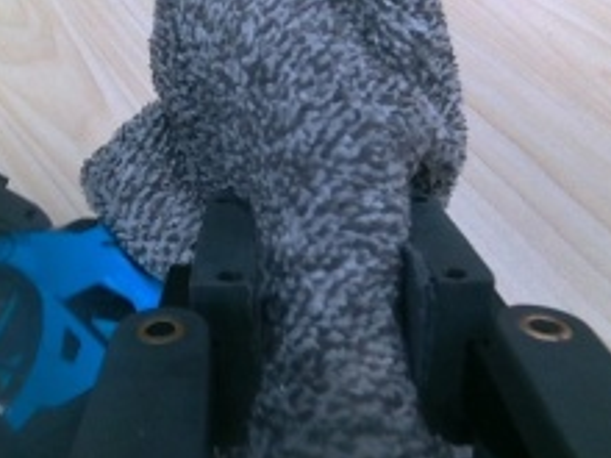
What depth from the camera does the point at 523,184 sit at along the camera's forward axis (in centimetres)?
22.8

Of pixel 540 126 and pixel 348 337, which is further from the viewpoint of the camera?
pixel 540 126

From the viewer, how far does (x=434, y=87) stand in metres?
0.097

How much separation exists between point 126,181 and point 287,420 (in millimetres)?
52

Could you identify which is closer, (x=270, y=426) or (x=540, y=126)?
(x=270, y=426)

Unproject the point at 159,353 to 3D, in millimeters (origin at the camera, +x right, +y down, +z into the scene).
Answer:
(-16, 14, 67)

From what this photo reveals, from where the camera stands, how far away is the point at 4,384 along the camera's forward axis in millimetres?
107

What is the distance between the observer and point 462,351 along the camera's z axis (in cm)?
7.9

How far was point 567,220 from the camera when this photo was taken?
22.2cm

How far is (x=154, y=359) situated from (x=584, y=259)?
0.187 m

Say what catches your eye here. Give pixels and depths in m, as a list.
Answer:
- bunched grey terry cloth [306,129]: 0.090 m

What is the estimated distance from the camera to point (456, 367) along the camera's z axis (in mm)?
79

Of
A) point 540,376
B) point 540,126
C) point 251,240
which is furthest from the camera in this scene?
point 540,126

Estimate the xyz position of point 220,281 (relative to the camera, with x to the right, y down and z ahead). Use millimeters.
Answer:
(-11, 7, 76)

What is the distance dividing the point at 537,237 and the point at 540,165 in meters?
0.030

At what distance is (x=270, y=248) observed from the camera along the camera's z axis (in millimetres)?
88

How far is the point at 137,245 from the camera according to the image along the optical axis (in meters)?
0.098

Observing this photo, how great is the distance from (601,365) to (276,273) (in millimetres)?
41
